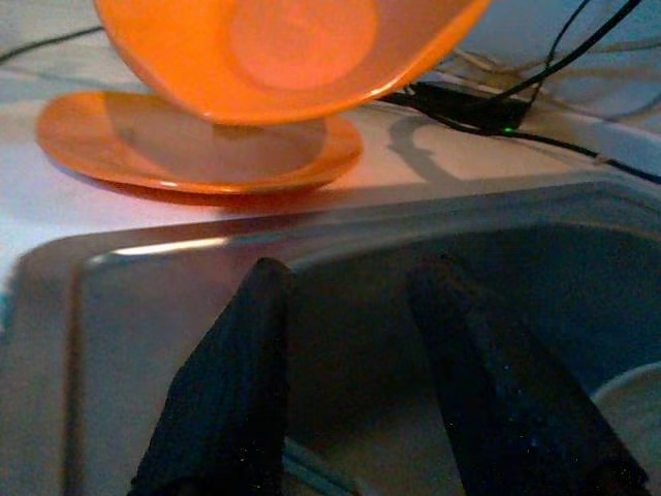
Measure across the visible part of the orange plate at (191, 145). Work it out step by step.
Actual span ≈ 20.1 cm
Endpoints: (38, 128), (354, 165)
Span in the image = sqrt((354 - 38)^2 + (165 - 128)^2) = 318 px
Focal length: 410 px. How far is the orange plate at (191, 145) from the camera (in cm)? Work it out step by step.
Distance = focal length * actual span / span in the image = 410 * 20.1 / 318 = 25.9 cm
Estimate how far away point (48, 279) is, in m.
0.154
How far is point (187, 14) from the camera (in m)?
0.235
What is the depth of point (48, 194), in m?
0.217
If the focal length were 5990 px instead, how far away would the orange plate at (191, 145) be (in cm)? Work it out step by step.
Distance = focal length * actual span / span in the image = 5990 * 20.1 / 318 = 378.6 cm
